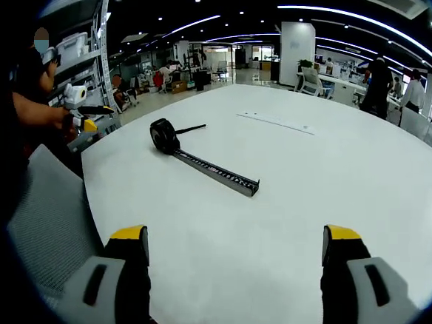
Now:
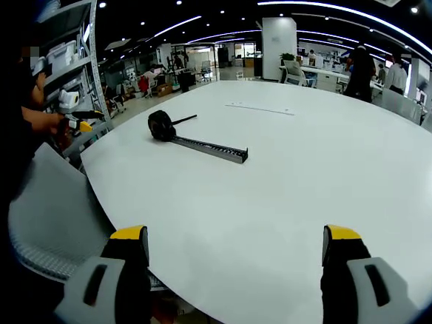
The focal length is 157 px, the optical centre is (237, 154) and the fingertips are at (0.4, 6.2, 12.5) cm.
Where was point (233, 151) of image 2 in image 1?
[242, 180]
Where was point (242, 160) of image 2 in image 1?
[251, 192]
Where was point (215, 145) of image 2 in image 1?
[222, 169]
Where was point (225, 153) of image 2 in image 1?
[233, 182]
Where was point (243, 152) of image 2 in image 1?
[253, 183]
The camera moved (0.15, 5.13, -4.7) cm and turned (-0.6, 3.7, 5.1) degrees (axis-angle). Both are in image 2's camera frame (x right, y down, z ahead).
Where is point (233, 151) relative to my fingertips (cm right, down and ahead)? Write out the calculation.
Match in image 1: (242, 180)
Lens distortion: small
Corrected for the turn = (242, 180) rotated by (0.6, -3.7, -5.1) degrees = (234, 178)
Parallax in y = 178 - 151 = 27 px
Pixels from centre = 178 - 154 = 24 px
Depth = (focal length * move down - pixels from centre * move ahead) / parallax = (157 * 5.13 - 24 * (-4.7)) / 27 = (805.41 - (-112.8)) / 27 = 918.21 / 27 = 34.0 cm
Right of the camera = (x - centre x) * depth / focal length = (233 - 237) * 34.0 / 157 = -0.9 cm
Down from the camera = (y - centre y) * depth / focal length = (151 - 154) * 34.0 / 157 = -0.6 cm
From the fingertips = (right, down, depth) - fingertips = (-0.9, -0.6, 34.0) - (0.4, 6.2, 12.5) = (-1.3, -6.8, 21.5) cm
Between the fingers? no
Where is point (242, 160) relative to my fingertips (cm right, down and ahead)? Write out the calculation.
Match in image 1: (251, 192)
Lens distortion: small
Corrected for the turn = (251, 192) rotated by (0.6, -3.7, -5.1) degrees = (244, 189)
Parallax in y = 189 - 160 = 29 px
Pixels from centre = 189 - 154 = 35 px
Depth = (focal length * move down - pixels from centre * move ahead) / parallax = (157 * 5.13 - 35 * (-4.7)) / 29 = (805.41 - (-164.5)) / 29 = 969.91 / 29 = 33.4 cm
Right of the camera ≈ 1.0 cm
Down from the camera ≈ 1.1 cm
From the fingertips = (right, down, depth) - fingertips = (1.0, 1.1, 33.4) - (0.4, 6.2, 12.5) = (0.6, -5.1, 20.9) cm
Between the fingers? no
